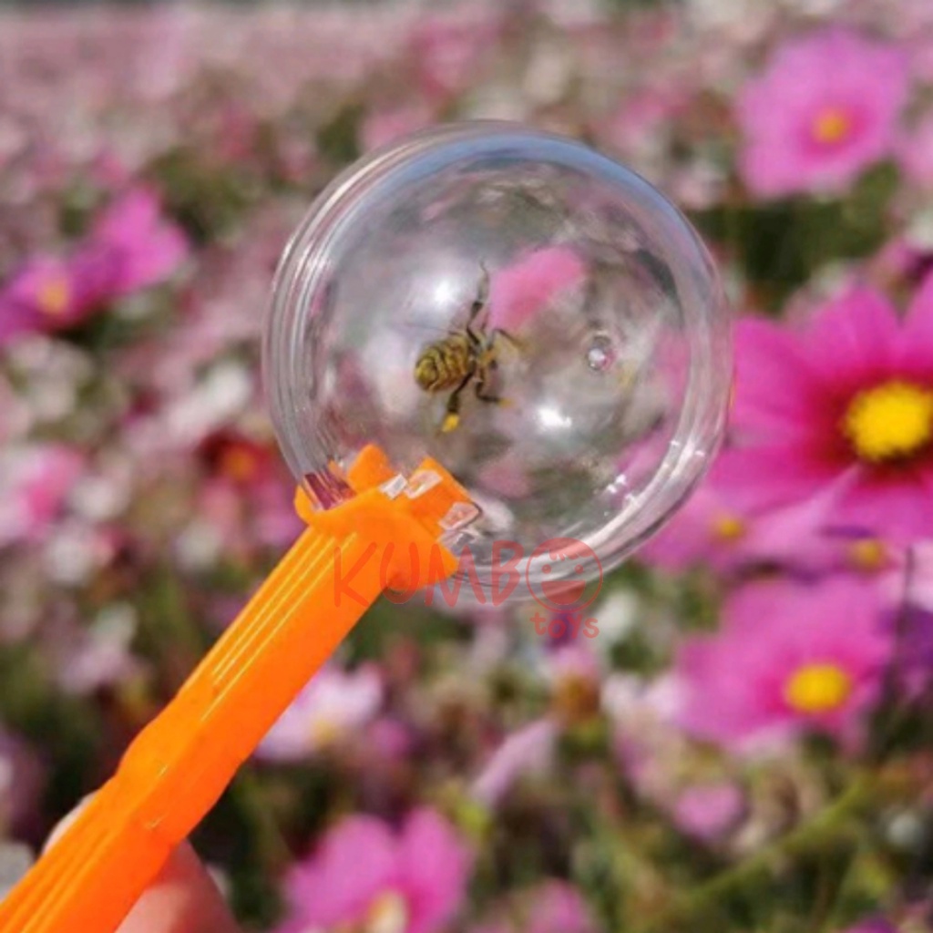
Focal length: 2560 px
From the image, the width of the transparent plastic sphere at <504, 338> is estimated at 6.8 cm.
